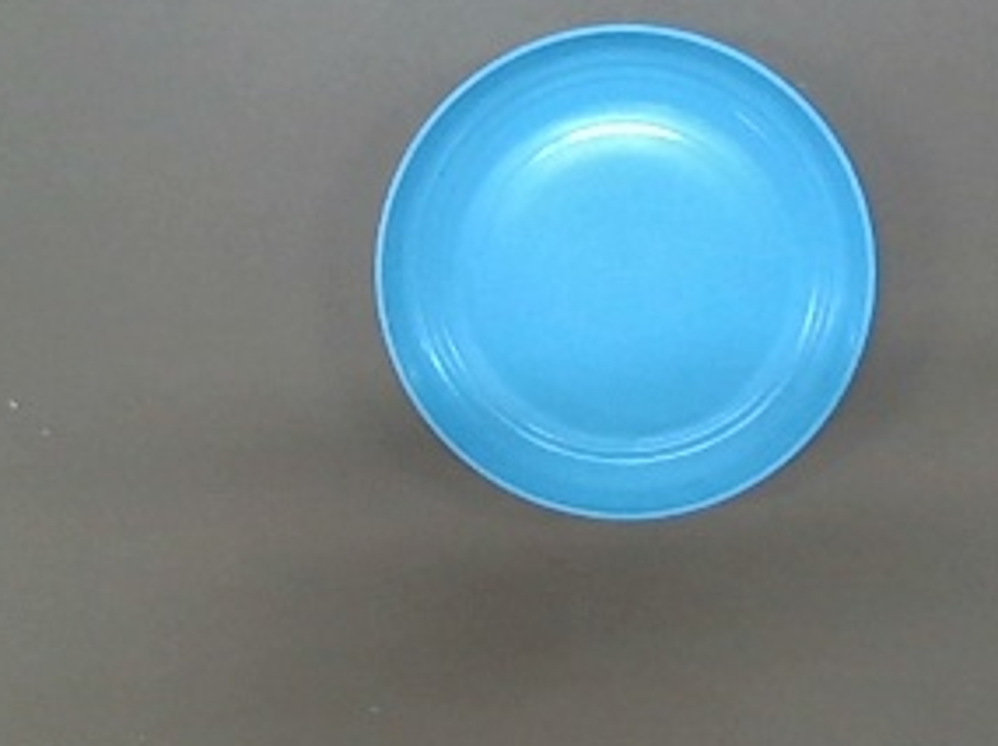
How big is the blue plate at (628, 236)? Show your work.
Actual size ≈ 19.7 cm
Opposite edges: (376, 271), (873, 271)
Apparent size = 873 − 376 = 497 px
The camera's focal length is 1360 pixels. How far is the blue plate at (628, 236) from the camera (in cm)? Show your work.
Depth = focal length × actual size ÷ apparent size = 1360 × 19.7 ÷ 497 = 53.9 cm
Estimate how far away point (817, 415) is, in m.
0.541
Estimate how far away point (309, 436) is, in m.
0.574
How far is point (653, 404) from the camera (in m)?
0.560
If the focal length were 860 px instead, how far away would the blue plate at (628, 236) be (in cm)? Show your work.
Depth = focal length × actual size ÷ apparent size = 860 × 19.7 ÷ 497 = 34.1 cm
